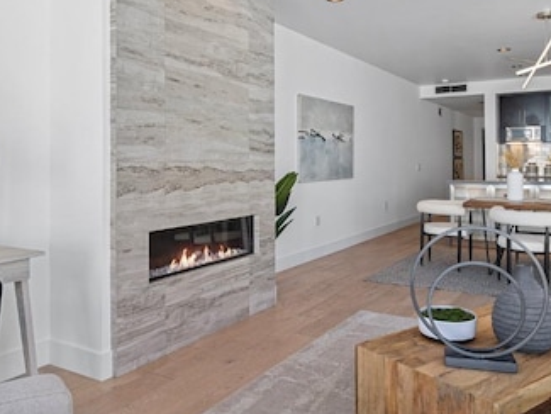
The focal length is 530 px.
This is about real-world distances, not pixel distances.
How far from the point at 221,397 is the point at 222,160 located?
1644mm

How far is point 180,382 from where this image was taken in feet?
9.18

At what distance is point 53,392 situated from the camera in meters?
1.19

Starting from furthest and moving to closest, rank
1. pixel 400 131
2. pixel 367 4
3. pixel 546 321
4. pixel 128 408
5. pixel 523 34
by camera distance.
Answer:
pixel 400 131, pixel 523 34, pixel 367 4, pixel 128 408, pixel 546 321

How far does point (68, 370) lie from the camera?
2.99m

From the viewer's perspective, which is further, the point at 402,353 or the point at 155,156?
the point at 155,156

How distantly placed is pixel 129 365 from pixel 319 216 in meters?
3.77

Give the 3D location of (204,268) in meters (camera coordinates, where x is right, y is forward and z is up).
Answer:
(-0.47, 3.53, -0.41)

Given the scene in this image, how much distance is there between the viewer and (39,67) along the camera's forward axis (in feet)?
9.95

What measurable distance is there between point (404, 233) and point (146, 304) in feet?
19.3

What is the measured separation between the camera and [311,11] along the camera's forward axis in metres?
4.99

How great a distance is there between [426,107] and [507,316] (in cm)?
883

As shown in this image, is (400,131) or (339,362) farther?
(400,131)

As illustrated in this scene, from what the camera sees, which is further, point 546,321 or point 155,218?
point 155,218

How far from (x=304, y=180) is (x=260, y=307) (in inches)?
90.9

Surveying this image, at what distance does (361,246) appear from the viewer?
7.07m

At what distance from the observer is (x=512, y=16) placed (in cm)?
514

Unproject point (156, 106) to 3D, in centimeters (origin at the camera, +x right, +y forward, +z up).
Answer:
(-70, 310, 59)

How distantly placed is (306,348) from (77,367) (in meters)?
1.31

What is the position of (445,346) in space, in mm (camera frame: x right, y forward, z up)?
(586, 1825, -481)

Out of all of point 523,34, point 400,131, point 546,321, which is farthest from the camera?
point 400,131

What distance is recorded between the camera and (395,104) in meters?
8.62

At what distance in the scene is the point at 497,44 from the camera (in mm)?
6348
